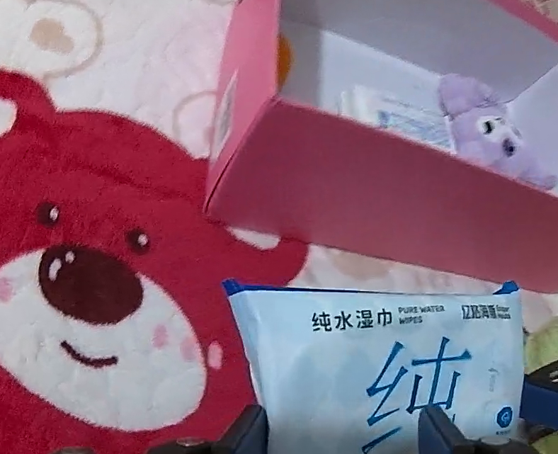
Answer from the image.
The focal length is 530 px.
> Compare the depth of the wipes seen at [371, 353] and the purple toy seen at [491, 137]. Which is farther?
The purple toy
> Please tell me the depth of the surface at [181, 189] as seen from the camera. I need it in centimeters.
29.5 cm
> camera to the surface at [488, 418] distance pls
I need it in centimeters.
16.2 cm
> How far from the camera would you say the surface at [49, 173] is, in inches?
10.5 in
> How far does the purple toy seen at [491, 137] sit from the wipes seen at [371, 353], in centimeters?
28.5 cm
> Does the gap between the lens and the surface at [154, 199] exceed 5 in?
Yes
